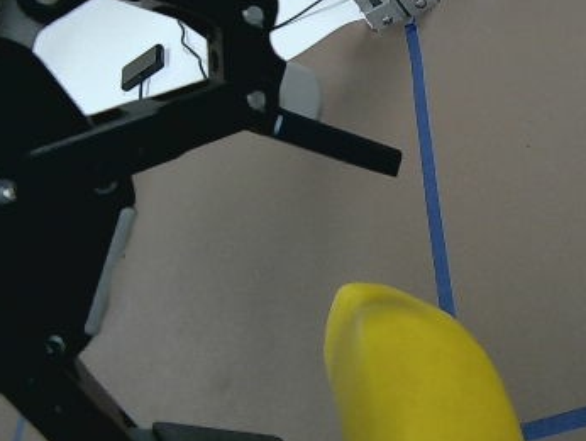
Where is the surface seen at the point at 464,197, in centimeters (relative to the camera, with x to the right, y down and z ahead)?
(11.5, -1.5, 51.7)

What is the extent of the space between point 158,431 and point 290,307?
368 millimetres

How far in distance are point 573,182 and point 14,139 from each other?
0.38 metres

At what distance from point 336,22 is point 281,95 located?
0.76 m

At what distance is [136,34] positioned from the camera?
1227 mm

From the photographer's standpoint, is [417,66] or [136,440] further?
[417,66]

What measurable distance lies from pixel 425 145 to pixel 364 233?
0.260ft

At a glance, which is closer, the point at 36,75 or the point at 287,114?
the point at 36,75

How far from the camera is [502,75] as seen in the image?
55.4 cm

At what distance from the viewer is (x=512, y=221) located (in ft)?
1.59

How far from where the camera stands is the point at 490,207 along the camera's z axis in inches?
19.69

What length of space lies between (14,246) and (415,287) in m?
0.36

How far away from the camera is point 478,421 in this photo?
0.15 meters

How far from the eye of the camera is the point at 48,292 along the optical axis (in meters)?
0.17

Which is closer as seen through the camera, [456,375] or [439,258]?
[456,375]

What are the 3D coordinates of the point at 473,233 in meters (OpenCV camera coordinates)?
(0.117, 0.008, 0.498)

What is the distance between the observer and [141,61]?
1.14 meters

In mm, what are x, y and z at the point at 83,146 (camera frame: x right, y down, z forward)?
(-44, -16, 169)

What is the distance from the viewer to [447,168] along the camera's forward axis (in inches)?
21.26

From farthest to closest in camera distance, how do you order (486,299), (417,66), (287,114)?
1. (417,66)
2. (486,299)
3. (287,114)

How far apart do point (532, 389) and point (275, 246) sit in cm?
24.6

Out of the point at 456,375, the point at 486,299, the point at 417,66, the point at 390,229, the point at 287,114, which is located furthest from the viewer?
the point at 417,66

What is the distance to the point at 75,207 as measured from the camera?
17.2cm
